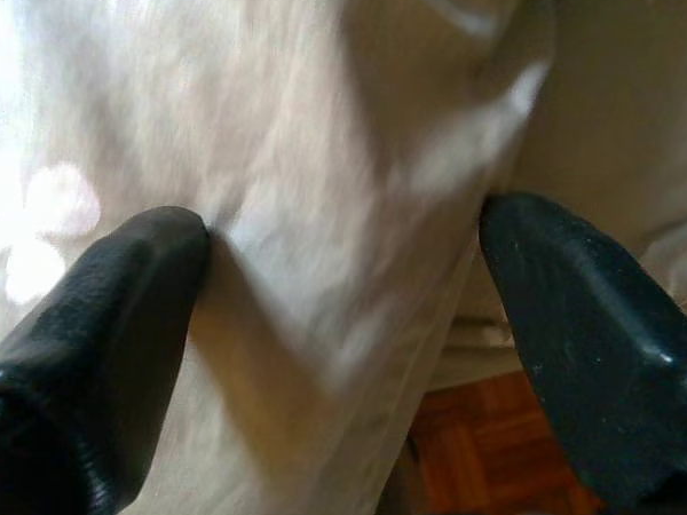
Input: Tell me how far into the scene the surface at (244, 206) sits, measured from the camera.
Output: about 9 centimeters
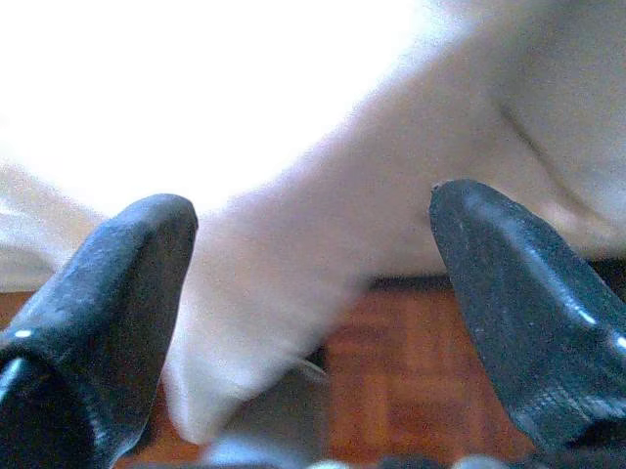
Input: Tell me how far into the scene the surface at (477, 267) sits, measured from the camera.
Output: about 8 centimeters
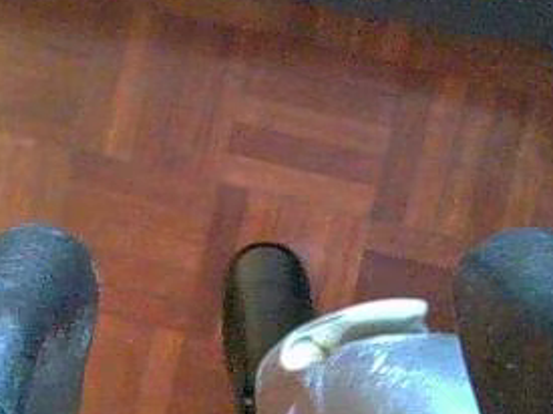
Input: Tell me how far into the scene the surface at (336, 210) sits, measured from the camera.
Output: about 68 centimeters
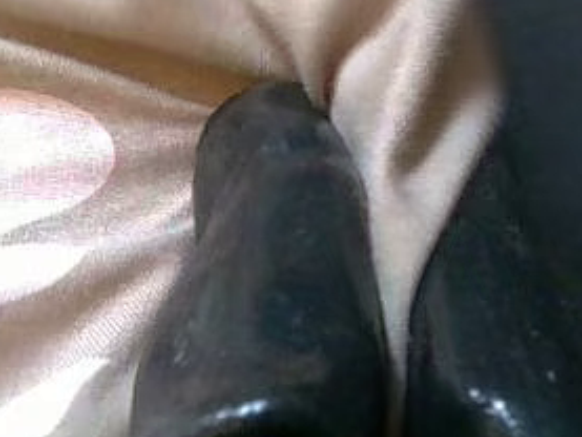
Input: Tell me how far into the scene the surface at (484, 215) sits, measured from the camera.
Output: about 6 centimeters
